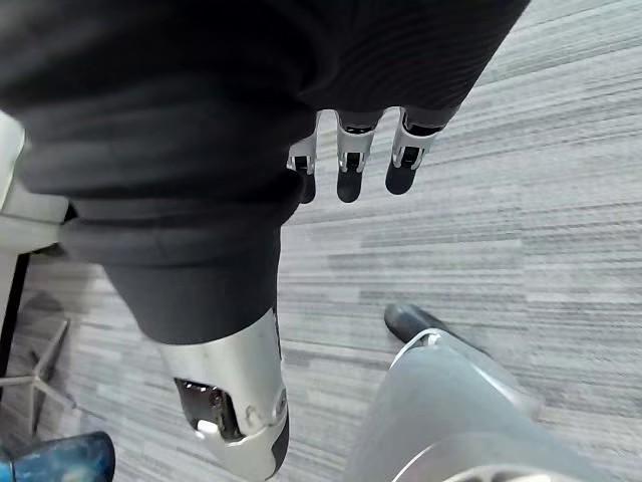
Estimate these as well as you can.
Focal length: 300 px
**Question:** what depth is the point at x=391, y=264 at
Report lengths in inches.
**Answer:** about 24.3 in

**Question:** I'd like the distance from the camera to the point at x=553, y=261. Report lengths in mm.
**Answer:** about 499 mm

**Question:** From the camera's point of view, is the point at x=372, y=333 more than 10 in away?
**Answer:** yes

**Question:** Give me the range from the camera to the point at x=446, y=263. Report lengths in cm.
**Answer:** about 57.1 cm

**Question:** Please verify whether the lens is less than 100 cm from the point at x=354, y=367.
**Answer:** yes

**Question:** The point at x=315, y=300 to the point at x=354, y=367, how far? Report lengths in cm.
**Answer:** about 16.0 cm

